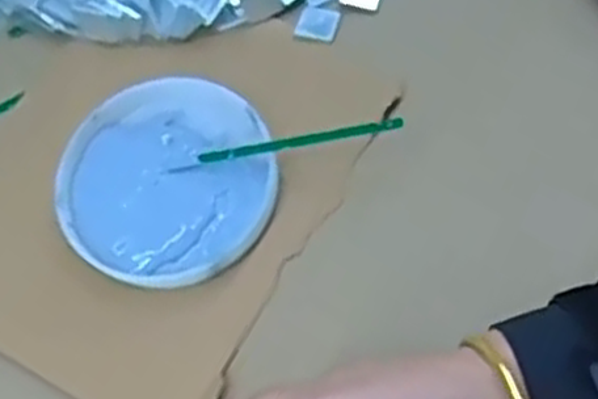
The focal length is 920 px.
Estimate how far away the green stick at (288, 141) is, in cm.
42.8
